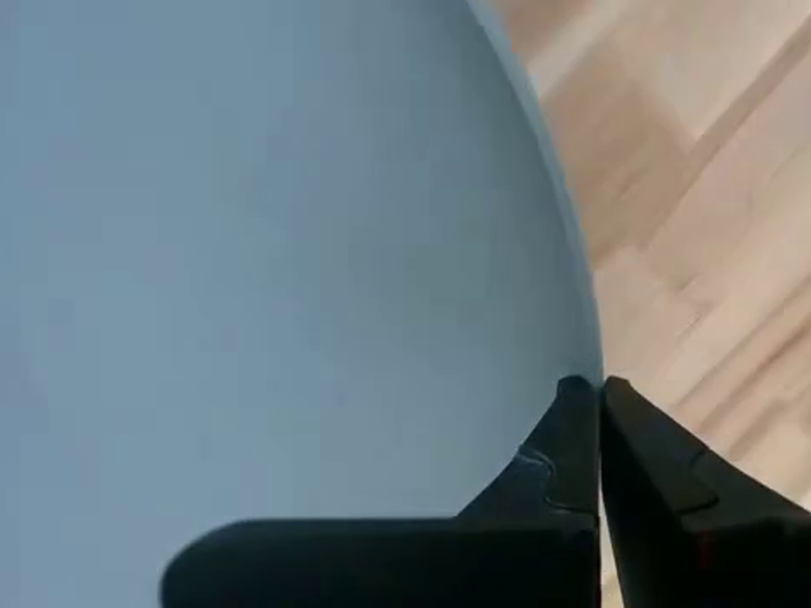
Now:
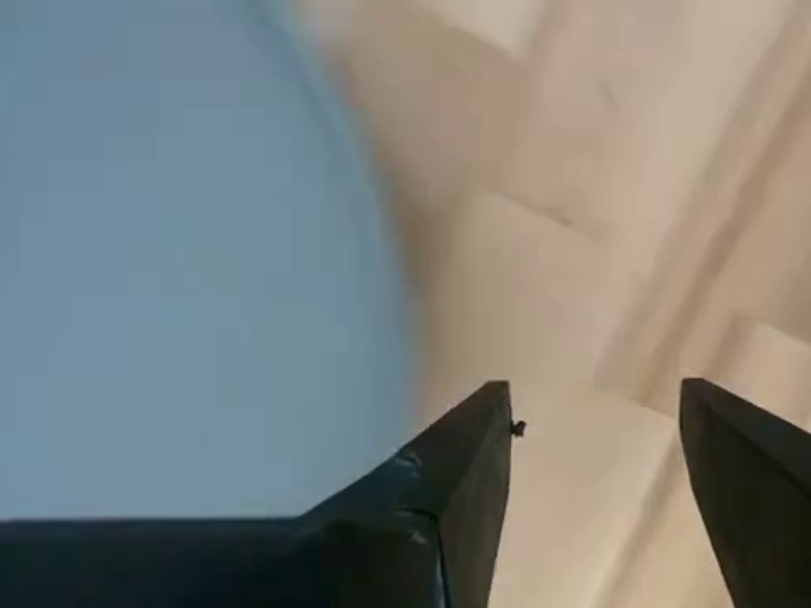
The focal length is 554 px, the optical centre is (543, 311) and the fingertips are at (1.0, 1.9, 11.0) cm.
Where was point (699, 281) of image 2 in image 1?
[762, 366]
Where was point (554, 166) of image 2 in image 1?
[685, 244]
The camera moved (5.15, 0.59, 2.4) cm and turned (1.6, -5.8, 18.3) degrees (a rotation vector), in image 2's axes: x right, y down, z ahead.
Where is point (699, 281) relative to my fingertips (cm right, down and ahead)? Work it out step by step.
Match in image 1: (762, 366)
Lens distortion: small
With the camera's turn undone = (762, 366) rotated by (-1.6, 5.8, -18.3) degrees = (838, 300)
Shift in x = 838 − 699 = 139 px
Pixels from centre = 838 − 543 = 295 px
Depth = (focal length × move right − pixels from centre × move ahead) / shift = (554 × 5.15 − 295 × 2.4) / 139 = (2853.1 − 708) / 139 = 2145.1 / 139 = 15.4 cm
Right of the camera = (x − centre x) × depth / focal length = (699 − 543) × 15.4 / 554 = 4.3 cm
Down from the camera = (y − centre y) × depth / focal length = (281 − 311) × 15.4 / 554 = -0.8 cm
From the fingertips = (right, down, depth) − fingertips = (4.3, -0.8, 15.4) − (1.0, 1.9, 11.0) = (3.3, -2.7, 4.4) cm
Would closing now pinch that exact spot? no
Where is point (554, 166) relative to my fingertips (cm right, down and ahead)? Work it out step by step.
Match in image 1: (685, 244)
Lens distortion: small
With the camera's turn undone = (685, 244) rotated by (-1.6, 5.8, -18.3) degrees = (718, 206)
Shift in x = 718 − 554 = 164 px
Pixels from centre = 718 − 543 = 175 px
Depth = (focal length × move right − pixels from centre × move ahead) / shift = (554 × 5.15 − 175 × 2.4) / 164 = (2853.1 − 420) / 164 = 2433.1 / 164 = 14.8 cm
Right of the camera = (x − centre x) × depth / focal length = (554 − 543) × 14.8 / 554 = 0.3 cm
Down from the camera = (y − centre y) × depth / focal length = (166 − 311) × 14.8 / 554 = -3.9 cm
From the fingertips = (right, down, depth) − fingertips = (0.3, -3.9, 14.8) − (1.0, 1.9, 11.0) = (-0.7, -5.8, 3.8) cm
Would closing now pinch that exact spot? no
